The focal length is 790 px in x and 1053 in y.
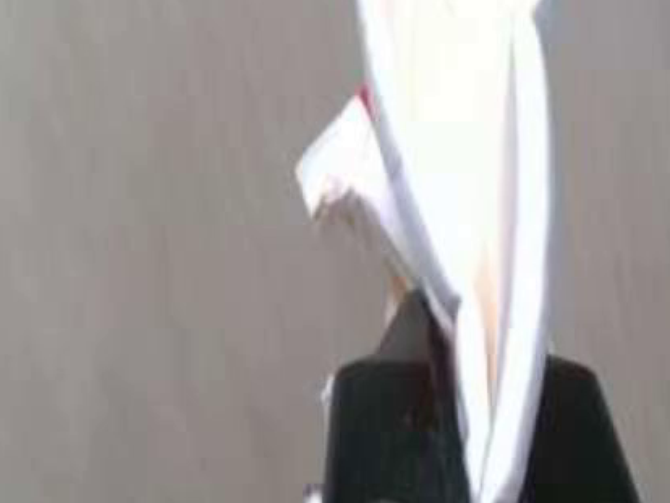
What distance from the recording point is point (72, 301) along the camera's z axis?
22.7 cm

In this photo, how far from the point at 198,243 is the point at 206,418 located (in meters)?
0.048

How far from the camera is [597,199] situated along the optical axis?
0.890ft

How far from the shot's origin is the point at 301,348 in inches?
8.88

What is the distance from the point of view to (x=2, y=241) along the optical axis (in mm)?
236

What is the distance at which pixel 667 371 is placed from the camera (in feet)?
0.765

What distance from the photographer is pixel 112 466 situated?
0.658 ft

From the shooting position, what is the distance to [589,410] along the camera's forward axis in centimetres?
11.7

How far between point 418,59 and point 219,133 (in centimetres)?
15.0

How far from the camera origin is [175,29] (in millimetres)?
298

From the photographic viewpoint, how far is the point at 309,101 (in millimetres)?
282

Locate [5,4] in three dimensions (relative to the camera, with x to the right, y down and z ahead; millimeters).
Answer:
(-117, -66, 296)

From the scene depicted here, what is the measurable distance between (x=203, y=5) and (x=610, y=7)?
170mm

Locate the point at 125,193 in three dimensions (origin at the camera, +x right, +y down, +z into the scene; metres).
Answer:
(-0.065, -0.013, 0.252)

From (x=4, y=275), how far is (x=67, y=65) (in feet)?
0.241

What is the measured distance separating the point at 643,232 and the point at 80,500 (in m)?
0.189

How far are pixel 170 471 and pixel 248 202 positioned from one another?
0.077 metres

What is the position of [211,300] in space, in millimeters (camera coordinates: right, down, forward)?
(-36, 11, 232)
